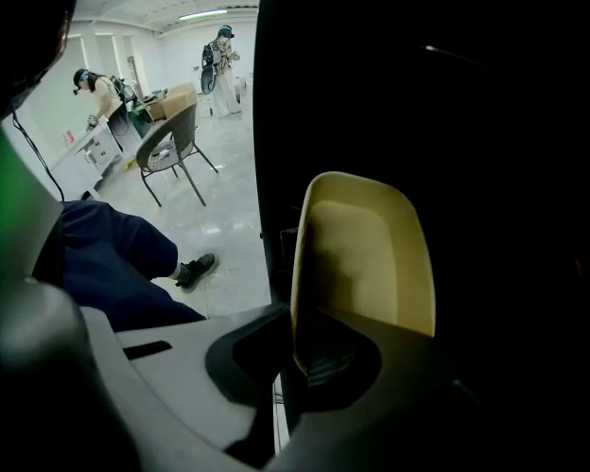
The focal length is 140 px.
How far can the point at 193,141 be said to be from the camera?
77.6 cm

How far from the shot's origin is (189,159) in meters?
1.264

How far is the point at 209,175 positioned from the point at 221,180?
16.4 centimetres

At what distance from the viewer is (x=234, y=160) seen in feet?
4.217

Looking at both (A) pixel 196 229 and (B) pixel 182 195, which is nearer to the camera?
(A) pixel 196 229

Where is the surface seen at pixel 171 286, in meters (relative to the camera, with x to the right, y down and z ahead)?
(-0.765, 0.310, 0.699)

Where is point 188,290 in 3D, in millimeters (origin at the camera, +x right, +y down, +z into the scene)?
(-629, 324, 702)

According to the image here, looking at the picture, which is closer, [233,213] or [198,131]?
[233,213]

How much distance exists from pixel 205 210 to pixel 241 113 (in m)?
2.196

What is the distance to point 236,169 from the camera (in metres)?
1.215

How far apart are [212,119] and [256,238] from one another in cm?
246.8

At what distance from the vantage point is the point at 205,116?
1892 millimetres

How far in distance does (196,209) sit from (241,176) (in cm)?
48.1

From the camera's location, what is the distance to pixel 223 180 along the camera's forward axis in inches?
44.78

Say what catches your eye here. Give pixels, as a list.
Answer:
- container (367, 252)

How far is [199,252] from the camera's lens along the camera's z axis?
823 mm

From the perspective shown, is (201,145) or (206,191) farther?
(201,145)

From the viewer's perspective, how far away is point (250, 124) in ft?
5.695
